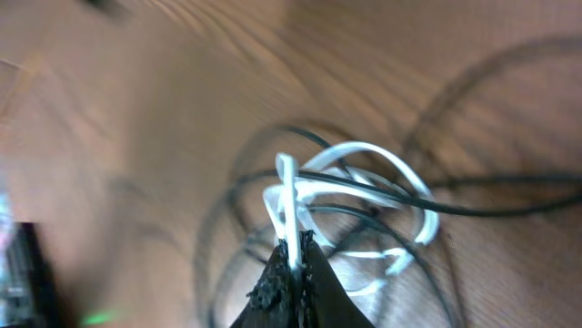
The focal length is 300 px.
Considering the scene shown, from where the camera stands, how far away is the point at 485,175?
0.538ft

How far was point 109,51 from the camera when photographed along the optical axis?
17.64 inches

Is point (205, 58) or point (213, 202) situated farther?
point (205, 58)

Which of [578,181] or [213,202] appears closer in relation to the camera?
[578,181]

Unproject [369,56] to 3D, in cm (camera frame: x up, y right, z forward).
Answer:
(7.8, 6.0, 21.7)

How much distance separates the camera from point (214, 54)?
313 millimetres

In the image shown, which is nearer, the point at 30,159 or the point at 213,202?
the point at 213,202

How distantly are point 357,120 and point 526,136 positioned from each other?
0.097 metres

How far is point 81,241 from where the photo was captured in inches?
14.78

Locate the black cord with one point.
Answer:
[492,213]

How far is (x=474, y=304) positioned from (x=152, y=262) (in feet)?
0.903

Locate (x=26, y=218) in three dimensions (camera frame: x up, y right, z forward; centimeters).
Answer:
(-9.2, -43.0, 48.1)

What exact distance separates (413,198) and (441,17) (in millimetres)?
122

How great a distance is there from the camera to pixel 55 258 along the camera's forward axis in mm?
403

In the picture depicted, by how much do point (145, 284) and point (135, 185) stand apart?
11.1cm

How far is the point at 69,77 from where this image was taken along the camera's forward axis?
1.677 feet

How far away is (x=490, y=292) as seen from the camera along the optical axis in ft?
0.499

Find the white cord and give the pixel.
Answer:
(383, 155)

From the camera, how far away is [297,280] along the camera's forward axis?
0.075m
